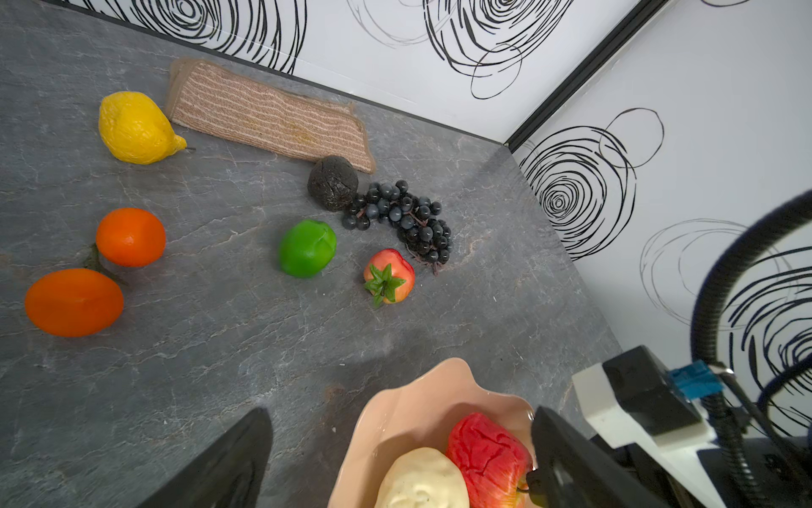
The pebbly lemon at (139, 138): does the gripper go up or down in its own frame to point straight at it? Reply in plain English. For pointing at the pebbly lemon at (139, 138), the required vertical shift in gripper coordinates is up.
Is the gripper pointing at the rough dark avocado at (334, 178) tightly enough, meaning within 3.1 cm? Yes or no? No
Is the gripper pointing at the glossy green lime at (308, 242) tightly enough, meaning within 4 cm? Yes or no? No
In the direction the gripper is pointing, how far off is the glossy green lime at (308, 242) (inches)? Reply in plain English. In the pointing direction, the distance still to close between the jaws and the glossy green lime at (308, 242) is 8 in.
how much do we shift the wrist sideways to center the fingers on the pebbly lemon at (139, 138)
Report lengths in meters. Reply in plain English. The lateral offset of the pebbly lemon at (139, 138) from the gripper fingertips is 0.22 m to the left.
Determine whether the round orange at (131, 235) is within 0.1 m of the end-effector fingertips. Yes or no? No
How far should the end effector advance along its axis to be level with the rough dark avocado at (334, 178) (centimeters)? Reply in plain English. The remaining forward travel before the fingers are even with the rough dark avocado at (334, 178) is 27 cm.
